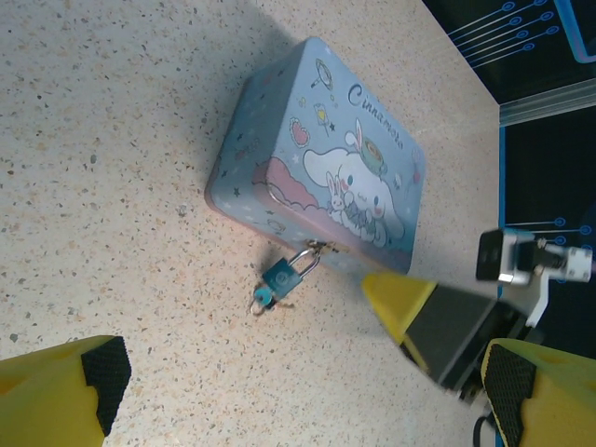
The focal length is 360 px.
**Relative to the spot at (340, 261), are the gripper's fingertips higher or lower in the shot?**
In the shot, the gripper's fingertips appear lower than the spot at (340, 261).

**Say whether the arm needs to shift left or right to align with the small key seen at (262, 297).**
Easy: left.

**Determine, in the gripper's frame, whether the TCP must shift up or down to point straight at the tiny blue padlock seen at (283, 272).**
For pointing at the tiny blue padlock seen at (283, 272), the required vertical shift in gripper coordinates is down.

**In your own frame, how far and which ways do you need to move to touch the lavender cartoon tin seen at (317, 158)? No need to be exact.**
Roughly 8 mm to the right, 1 mm up and 168 mm forward.

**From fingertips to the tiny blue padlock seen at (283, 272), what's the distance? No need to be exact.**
Estimated at 199 mm.

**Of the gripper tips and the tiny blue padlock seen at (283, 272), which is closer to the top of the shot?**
The tiny blue padlock seen at (283, 272) is nearer the top of the shot than the gripper tips.

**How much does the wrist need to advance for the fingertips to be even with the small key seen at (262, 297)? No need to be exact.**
165 mm from the fingertips.

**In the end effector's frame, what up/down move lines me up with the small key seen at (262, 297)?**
The up/down offset of the small key seen at (262, 297) from the tool axis, in the end effector's frame, is 113 mm down.

